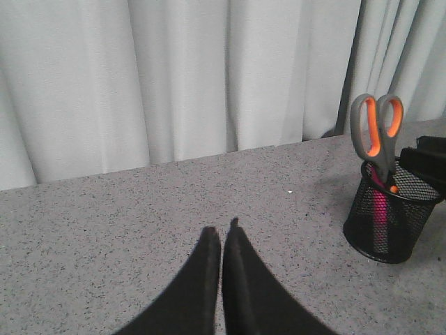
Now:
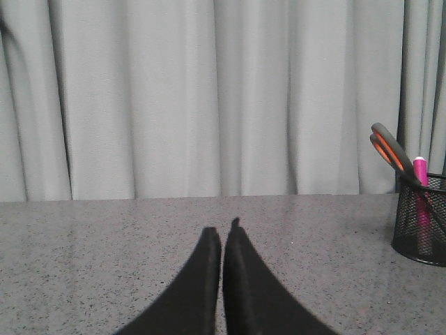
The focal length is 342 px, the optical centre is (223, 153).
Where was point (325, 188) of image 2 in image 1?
[268, 139]
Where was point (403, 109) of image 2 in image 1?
[358, 41]
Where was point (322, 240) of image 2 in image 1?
[273, 235]
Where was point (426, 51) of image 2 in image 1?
out of view
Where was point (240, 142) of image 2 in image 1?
[170, 96]
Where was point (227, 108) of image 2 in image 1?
[148, 53]
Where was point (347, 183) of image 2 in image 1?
[291, 130]
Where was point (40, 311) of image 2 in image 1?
out of view
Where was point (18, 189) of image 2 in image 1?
out of view
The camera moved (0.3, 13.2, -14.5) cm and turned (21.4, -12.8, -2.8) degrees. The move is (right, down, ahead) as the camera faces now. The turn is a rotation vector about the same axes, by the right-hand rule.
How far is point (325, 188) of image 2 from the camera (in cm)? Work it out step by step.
Same point in image 1: (268, 139)
Lens distortion: small
Without the rotation = (268, 139) rotated by (-21.4, 12.8, 2.8) degrees = (353, 279)
Shift in y = 279 - 188 = 91 px
Pixels from centre = 279 - 153 = 126 px
Depth = (focal length * move down - pixels from centre * move ahead) / shift = (342 * 13.2 - 126 * (-14.5)) / 91 = (4514.4 - (-1827)) / 91 = 6341.4 / 91 = 69.7 cm
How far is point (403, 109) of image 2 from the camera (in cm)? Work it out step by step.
Same point in image 1: (358, 41)
Lens distortion: small
Without the rotation = (358, 41) rotated by (-21.4, 12.8, 2.8) degrees = (450, 177)
Shift in y = 177 - 109 = 68 px
Pixels from centre = 177 - 153 = 24 px
Depth = (focal length * move down - pixels from centre * move ahead) / shift = (342 * 13.2 - 24 * (-14.5)) / 68 = (4514.4 - (-348)) / 68 = 4862.4 / 68 = 71.5 cm
